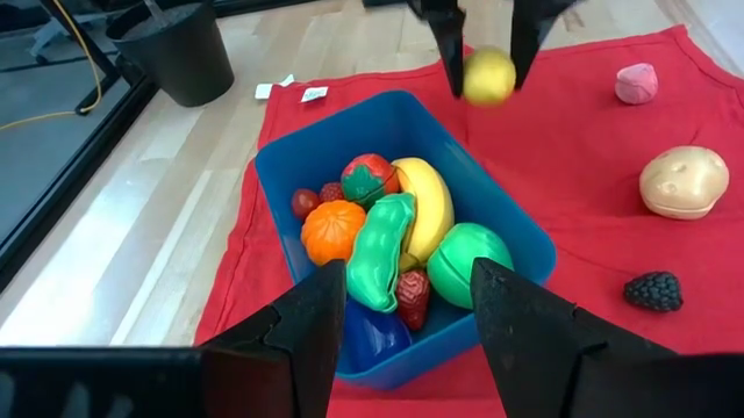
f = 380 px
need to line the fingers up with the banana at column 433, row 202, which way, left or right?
Right
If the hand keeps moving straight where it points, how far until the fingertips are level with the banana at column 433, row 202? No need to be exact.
Approx. 6 in
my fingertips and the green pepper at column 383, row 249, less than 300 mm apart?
Yes
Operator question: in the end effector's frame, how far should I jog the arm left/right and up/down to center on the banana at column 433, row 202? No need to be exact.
Right 1 in, down 1 in
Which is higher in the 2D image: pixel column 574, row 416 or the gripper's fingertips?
The gripper's fingertips
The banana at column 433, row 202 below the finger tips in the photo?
No
